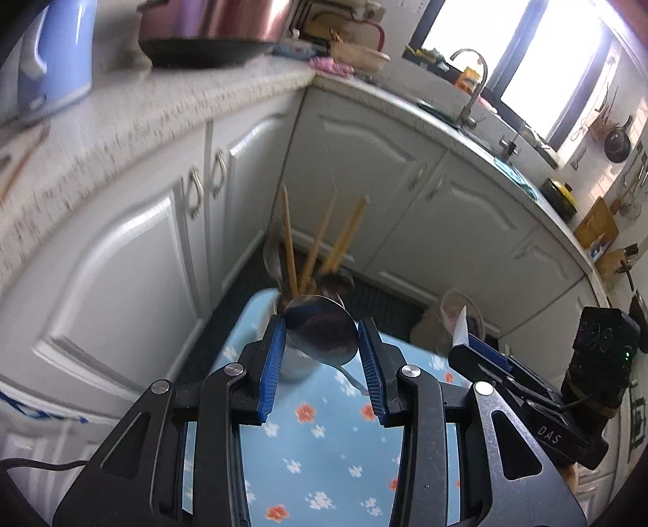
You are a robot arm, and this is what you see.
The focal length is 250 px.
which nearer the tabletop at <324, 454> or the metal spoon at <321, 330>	the metal spoon
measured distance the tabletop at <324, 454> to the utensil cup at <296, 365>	150 mm
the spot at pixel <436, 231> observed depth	829 mm
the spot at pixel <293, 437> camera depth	279 mm
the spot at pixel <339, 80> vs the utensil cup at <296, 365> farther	the spot at pixel <339, 80>
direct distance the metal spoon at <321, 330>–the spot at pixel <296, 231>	950 mm
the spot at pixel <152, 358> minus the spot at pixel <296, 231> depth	-616 mm
